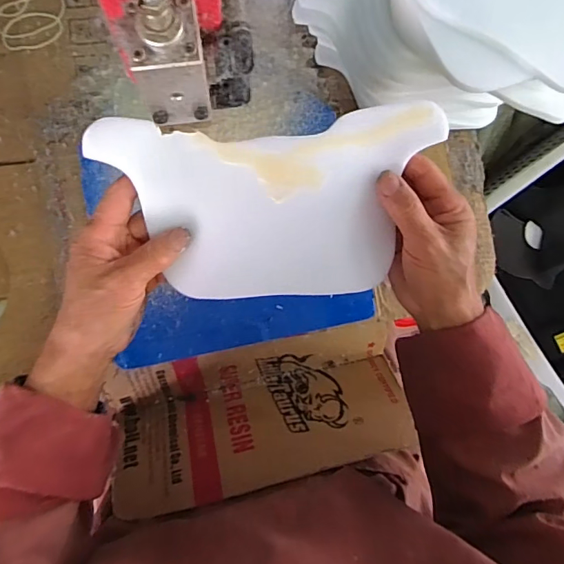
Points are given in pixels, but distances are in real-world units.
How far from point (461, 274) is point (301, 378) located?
12.30 inches

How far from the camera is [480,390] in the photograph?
0.36 meters

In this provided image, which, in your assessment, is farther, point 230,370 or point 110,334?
point 230,370

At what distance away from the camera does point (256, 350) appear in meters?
0.56

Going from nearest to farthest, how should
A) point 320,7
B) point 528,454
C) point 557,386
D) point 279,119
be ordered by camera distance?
point 528,454 < point 320,7 < point 279,119 < point 557,386

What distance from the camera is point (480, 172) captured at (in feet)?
1.94

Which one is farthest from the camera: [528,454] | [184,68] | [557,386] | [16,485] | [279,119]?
[557,386]

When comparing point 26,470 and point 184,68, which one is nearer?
point 184,68

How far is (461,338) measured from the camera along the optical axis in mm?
356

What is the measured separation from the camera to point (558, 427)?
0.38m

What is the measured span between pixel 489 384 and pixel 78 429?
307mm

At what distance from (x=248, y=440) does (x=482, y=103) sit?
19.37 inches

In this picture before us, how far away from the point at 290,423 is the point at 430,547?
0.24 m

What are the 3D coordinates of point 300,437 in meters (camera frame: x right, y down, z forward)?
(0.022, 0.178, 0.530)

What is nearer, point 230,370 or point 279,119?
point 279,119

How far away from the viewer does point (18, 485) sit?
1.031 feet

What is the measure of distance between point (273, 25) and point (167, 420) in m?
0.49

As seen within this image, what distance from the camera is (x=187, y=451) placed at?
52.4 cm

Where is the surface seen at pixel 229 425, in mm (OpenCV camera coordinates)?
(-62, 169, 547)

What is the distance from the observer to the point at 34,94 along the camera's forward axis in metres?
0.51

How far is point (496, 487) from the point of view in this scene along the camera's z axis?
0.35 metres

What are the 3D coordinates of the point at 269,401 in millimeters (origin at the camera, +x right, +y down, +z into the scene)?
(-16, 147, 571)

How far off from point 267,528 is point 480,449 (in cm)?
17.7
